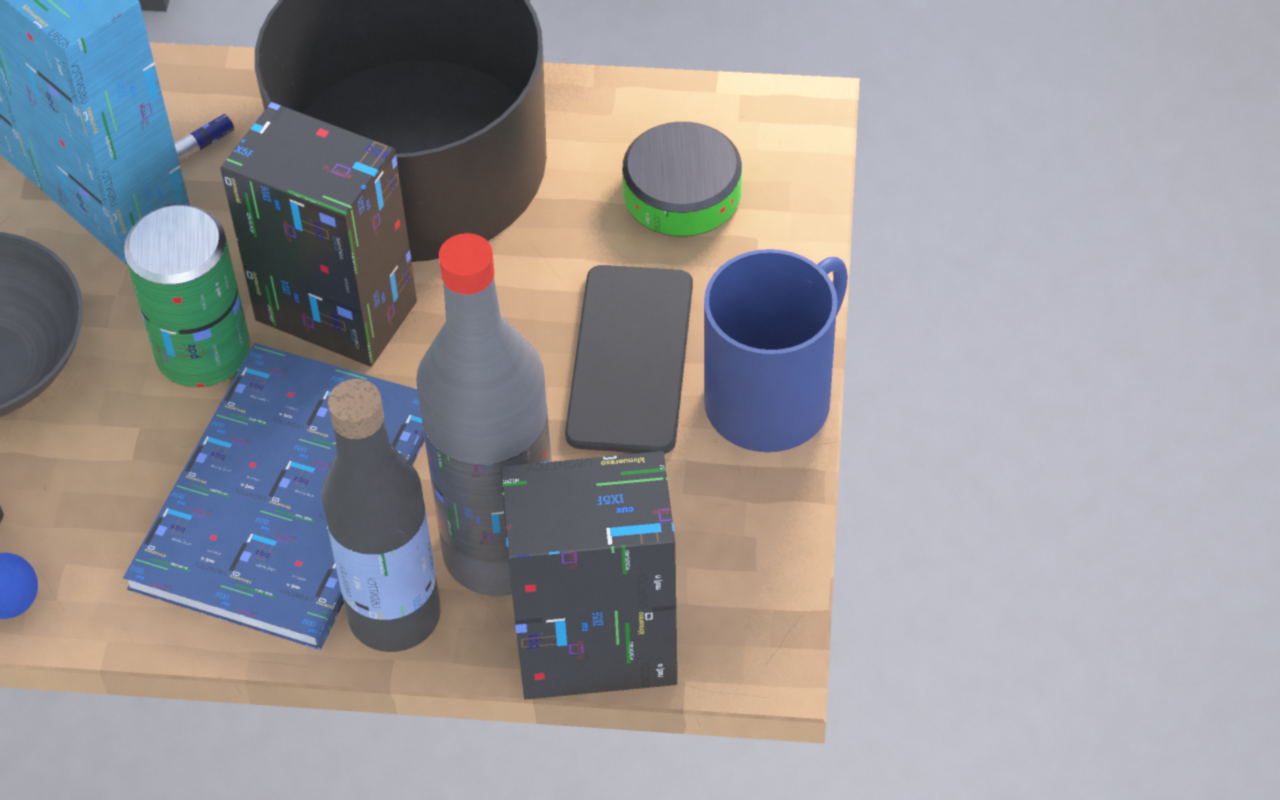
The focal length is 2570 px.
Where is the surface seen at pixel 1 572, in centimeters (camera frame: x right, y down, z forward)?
(-40.2, 10.9, 161.9)

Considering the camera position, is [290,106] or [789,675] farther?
[290,106]

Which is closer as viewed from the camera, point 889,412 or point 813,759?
point 813,759

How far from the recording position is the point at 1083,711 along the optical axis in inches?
101.68

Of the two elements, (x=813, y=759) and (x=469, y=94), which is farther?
(x=813, y=759)

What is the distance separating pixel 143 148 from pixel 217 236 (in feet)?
0.401

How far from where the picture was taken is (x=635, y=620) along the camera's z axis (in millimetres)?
1540

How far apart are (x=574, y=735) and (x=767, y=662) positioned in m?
0.986

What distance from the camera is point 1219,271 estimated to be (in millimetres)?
2909

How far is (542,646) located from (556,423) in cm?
22.0

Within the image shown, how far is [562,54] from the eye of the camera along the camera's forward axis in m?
3.126

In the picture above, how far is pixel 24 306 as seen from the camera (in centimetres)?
178.3

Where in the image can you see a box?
(592,574)

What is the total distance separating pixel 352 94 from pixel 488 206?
17.8 cm

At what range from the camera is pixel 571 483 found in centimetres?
149.9

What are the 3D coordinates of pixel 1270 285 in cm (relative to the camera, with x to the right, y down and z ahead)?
(71.1, -12.9, 289.6)

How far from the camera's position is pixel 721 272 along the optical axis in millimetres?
1664

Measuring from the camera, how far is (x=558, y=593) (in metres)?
1.507
